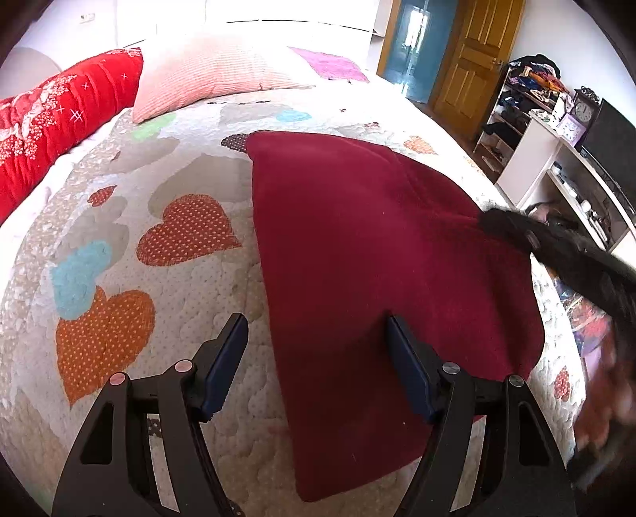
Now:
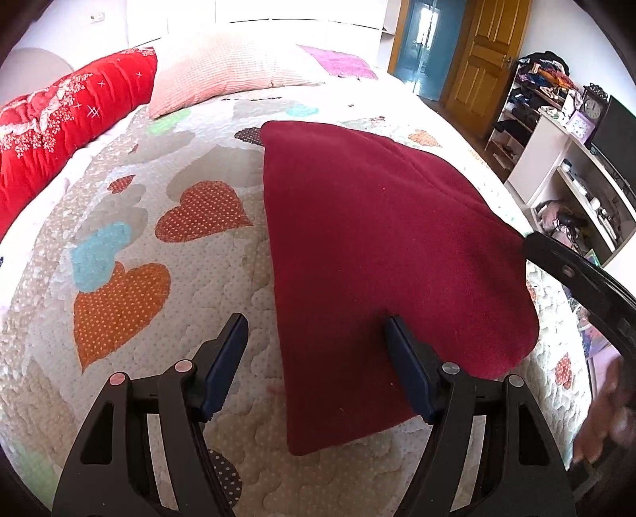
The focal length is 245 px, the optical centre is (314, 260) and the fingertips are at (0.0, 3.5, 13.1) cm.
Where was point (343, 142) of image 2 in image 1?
[337, 152]
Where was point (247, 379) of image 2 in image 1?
[246, 420]
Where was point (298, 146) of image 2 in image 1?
[292, 158]
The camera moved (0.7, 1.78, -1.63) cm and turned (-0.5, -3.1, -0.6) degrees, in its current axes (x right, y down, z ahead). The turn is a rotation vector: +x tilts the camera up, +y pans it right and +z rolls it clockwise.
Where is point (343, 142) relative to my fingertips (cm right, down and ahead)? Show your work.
Same point in image 1: (337, 152)
Lens distortion: small
Without the rotation = (337, 152) rotated by (0.5, 3.1, 0.6) degrees = (352, 149)
Shift in x = 352 - 343 = 9 px, too small to triangulate
Depth by eye ≈ 20.4 cm
Right of the camera ≈ 2.6 cm
Down from the camera ≈ -10.7 cm
Offset = (right, down, depth) - fingertips = (2.6, -10.7, 20.4) - (0.0, 3.5, 13.1) = (2.6, -14.2, 7.3) cm
If I closed now, would that point be between the fingertips? no
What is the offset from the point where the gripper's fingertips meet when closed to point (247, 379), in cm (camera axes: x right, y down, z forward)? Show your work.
Same point in image 1: (246, 420)
Lens distortion: too large to triangulate
Depth by eye ≈ 13.6 cm
Right of the camera ≈ -4.2 cm
Down from the camera ≈ 7.4 cm
Offset = (right, down, depth) - fingertips = (-4.2, 7.4, 13.6) - (0.0, 3.5, 13.1) = (-4.2, 3.9, 0.5) cm
If I closed now, would that point be between the fingertips? no
